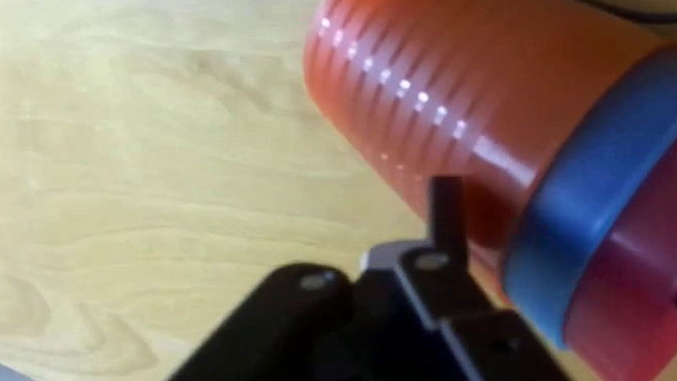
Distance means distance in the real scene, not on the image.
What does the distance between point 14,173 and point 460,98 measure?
32.2cm

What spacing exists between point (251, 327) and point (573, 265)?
6.7cm

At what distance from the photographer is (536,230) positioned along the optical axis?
5.85 inches

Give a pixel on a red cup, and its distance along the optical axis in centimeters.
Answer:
[675,216], 13.1 centimeters

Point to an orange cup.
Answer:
[472, 52]

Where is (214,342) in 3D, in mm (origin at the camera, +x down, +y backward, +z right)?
(20, -106, -16)

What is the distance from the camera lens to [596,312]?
144 mm

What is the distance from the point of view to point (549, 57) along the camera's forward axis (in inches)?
6.05

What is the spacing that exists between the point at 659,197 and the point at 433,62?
0.200 ft

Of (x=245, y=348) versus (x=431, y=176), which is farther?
(x=431, y=176)

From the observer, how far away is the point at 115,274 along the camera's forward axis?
0.39m

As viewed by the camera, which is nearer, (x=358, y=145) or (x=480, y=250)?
(x=480, y=250)

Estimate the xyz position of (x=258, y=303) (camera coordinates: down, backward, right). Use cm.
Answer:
(1.7, -11.4, -1.1)

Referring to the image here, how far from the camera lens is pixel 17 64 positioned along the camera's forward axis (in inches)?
15.30

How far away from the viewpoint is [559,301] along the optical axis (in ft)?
0.49

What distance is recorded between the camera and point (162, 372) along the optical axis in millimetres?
383

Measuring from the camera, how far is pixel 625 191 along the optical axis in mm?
134

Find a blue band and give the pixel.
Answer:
(605,184)

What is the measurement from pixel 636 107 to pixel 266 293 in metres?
0.08

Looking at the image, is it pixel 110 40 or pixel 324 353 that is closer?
pixel 324 353
